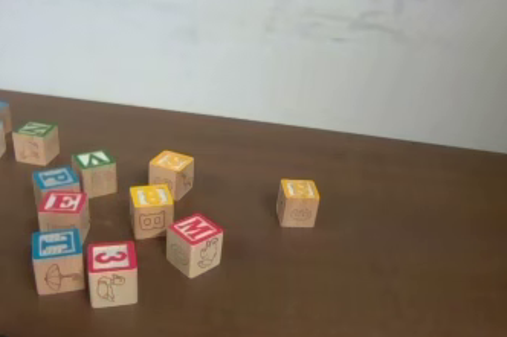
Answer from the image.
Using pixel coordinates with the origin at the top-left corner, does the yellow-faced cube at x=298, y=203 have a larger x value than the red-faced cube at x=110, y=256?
yes
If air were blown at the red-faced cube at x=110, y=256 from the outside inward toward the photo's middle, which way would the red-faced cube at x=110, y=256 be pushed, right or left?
right
